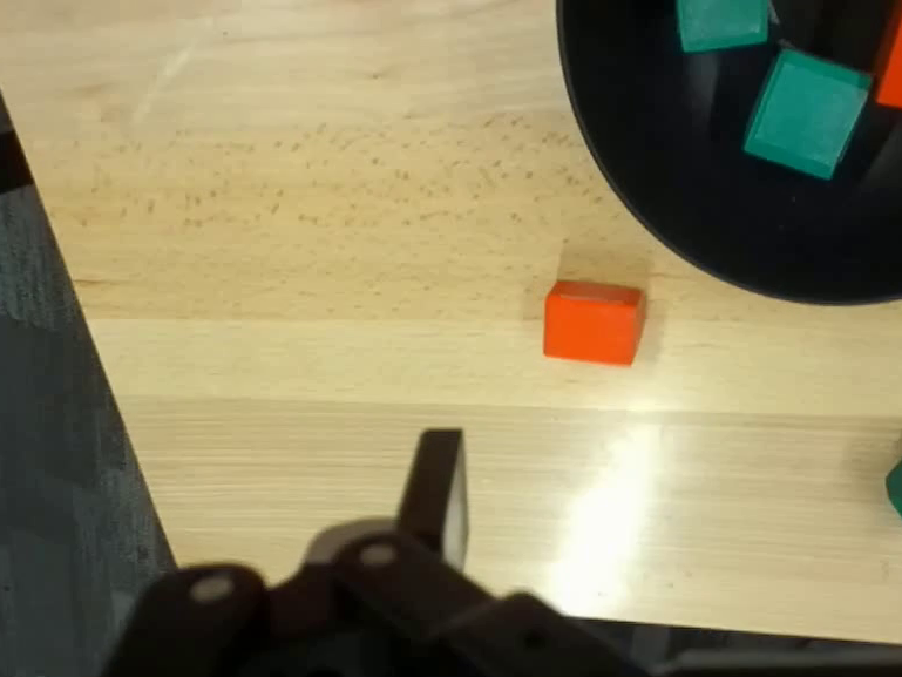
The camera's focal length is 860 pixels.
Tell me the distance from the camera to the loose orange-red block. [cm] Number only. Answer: 34.8
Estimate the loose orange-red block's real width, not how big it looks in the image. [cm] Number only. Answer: 4.0
